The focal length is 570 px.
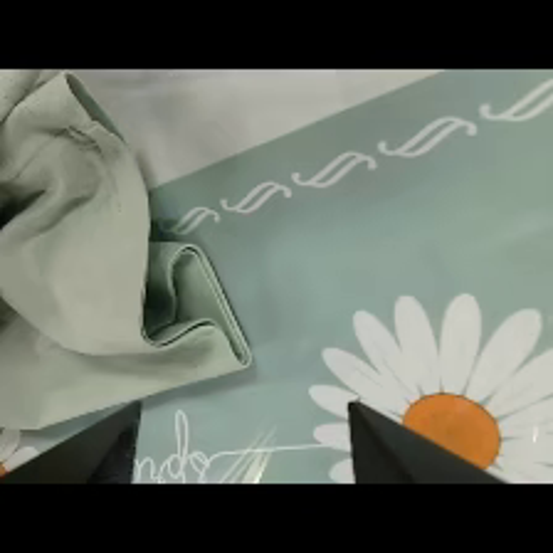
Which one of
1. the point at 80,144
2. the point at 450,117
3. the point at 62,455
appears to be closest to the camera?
the point at 62,455

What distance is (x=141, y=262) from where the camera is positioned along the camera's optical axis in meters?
0.264

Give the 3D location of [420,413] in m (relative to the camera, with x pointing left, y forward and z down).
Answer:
(-0.075, 0.235, 0.044)

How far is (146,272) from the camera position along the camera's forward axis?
26.7cm

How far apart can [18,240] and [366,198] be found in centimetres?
18.1

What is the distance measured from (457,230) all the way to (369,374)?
70 millimetres

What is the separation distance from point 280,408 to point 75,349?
0.378 feet

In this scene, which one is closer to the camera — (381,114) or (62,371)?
(381,114)

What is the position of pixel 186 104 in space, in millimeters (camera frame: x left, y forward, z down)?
(22, 235, -85)

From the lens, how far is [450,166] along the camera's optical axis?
19.8 cm

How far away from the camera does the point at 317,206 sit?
8.85 inches

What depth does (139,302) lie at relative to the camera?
0.886ft

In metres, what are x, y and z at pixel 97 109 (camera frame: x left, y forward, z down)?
(0.061, 0.243, -0.085)

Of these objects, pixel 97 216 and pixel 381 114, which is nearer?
pixel 381 114

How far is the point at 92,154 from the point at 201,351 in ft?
0.346

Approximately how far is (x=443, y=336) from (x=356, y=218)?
0.057 meters

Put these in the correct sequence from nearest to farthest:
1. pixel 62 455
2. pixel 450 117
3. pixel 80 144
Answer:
pixel 62 455, pixel 450 117, pixel 80 144

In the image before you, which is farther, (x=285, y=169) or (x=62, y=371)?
(x=62, y=371)

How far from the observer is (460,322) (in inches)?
8.45

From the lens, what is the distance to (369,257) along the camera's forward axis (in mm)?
222

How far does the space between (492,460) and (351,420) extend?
0.251 ft

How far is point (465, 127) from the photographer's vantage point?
192mm

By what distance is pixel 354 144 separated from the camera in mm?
210
